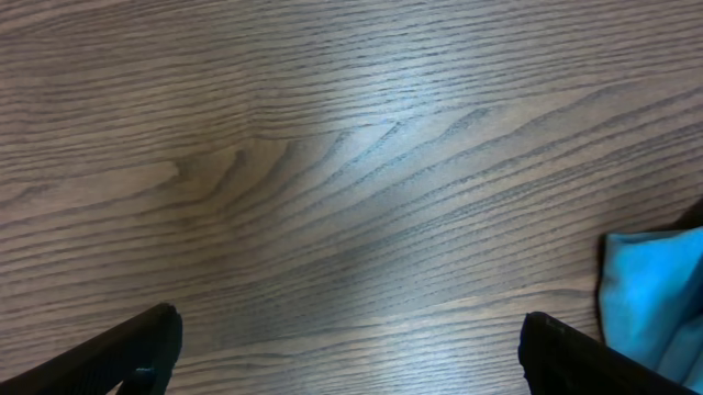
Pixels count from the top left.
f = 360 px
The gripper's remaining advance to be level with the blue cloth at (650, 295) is 4.1 in.
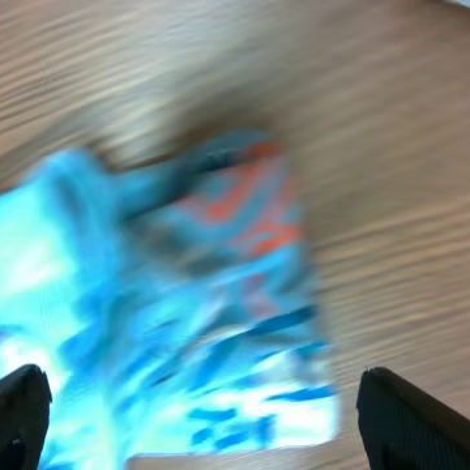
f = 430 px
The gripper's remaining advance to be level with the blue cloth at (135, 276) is 5.3 in.
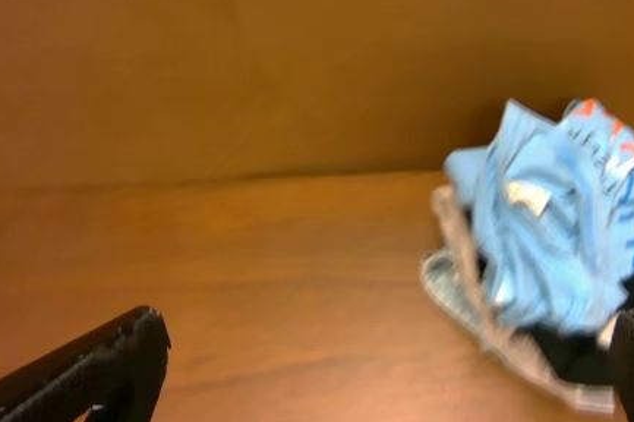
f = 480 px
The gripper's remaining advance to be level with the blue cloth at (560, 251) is 10.5 in.
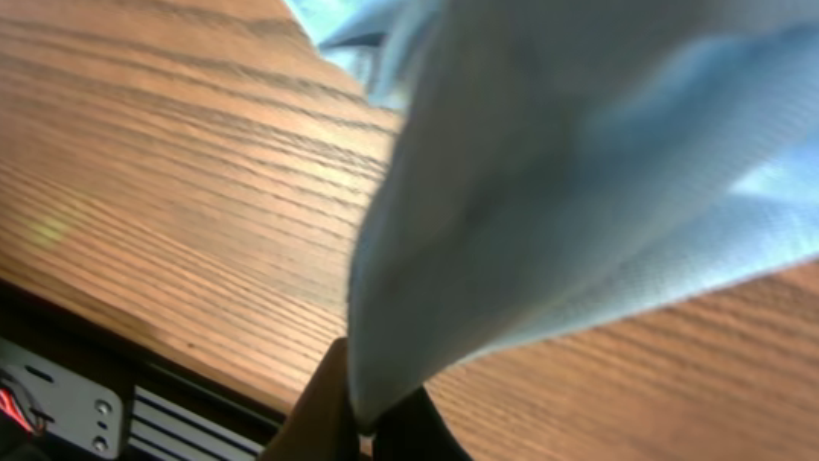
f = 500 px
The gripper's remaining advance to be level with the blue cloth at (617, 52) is 2.4 in.
